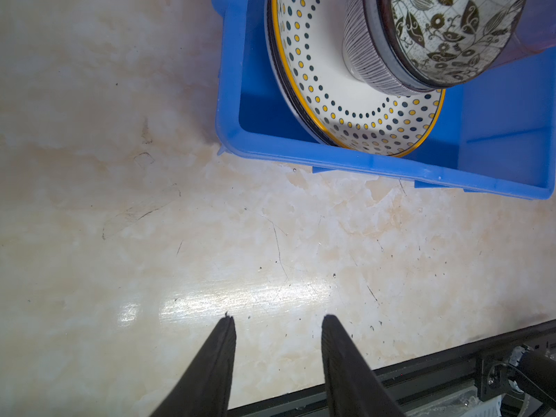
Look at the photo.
### How far from the camera would you say the surface at (35, 176) is?
17.4 cm

### How far from the camera would you say the surface at (230, 281) is?
23.4 cm

### How far from the camera would you say the surface at (306, 400) is?
27.2 cm

### How far from the camera would you say the surface at (48, 146) is?
17.6 cm

### How far from the camera would you say the surface at (118, 90) is?
19.0 cm

### How far from the camera would you say the surface at (228, 172) is?
22.7 cm

